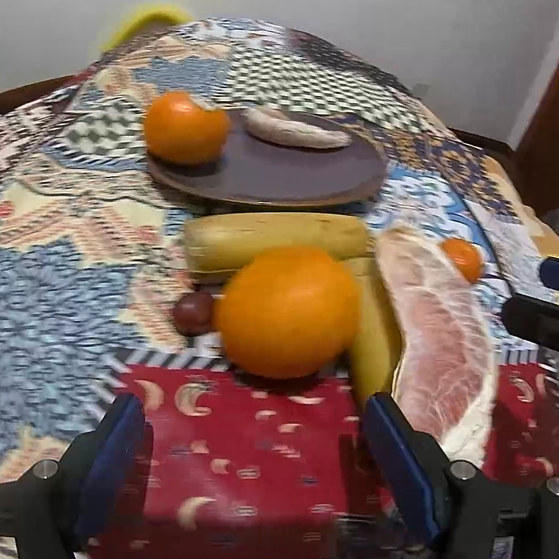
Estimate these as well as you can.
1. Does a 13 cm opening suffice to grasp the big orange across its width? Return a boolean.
true
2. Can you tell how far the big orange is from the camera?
13.5 cm
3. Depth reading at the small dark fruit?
16.8 cm
